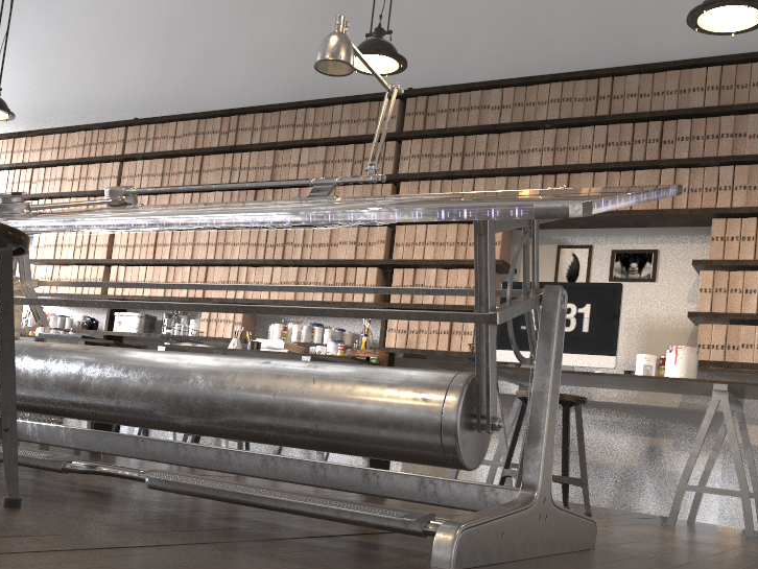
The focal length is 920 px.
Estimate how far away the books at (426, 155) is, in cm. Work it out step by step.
Endpoints: (427, 138), (424, 172)
True size: about 21.5 cm
Apparent size = sqrt((427 - 424)^2 + (172 - 138)^2) = 34 px
Distance = focal length * true size / apparent size = 920 * 21.5 / 34 = 581.8 cm
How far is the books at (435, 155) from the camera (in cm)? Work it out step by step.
Endpoints: (438, 138), (434, 172)
True size: about 21.2 cm
Apparent size = sqrt((438 - 434)^2 + (172 - 138)^2) = 34 px
Distance = focal length * true size / apparent size = 920 * 21.2 / 34 = 573.6 cm
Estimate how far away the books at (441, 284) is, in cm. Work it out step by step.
Endpoints: (442, 268), (439, 305)
True size: about 22.2 cm
Apparent size = sqrt((442 - 439)^2 + (305 - 268)^2) = 37 px
Distance = focal length * true size / apparent size = 920 * 22.2 / 37 = 552.0 cm
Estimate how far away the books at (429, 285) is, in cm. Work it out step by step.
Endpoints: (431, 268), (427, 304)
True size: about 22.4 cm
Apparent size = sqrt((431 - 427)^2 + (304 - 268)^2) = 36 px
Distance = focal length * true size / apparent size = 920 * 22.4 / 36 = 572.4 cm
